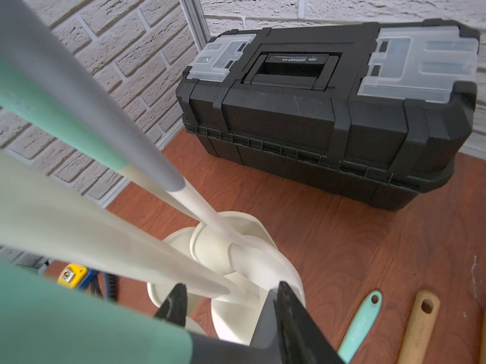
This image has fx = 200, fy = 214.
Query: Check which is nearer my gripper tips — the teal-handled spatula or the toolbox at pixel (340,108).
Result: toolbox
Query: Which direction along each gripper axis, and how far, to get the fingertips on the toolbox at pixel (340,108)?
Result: right by 12.3 cm; up by 5.1 cm; forward by 18.4 cm
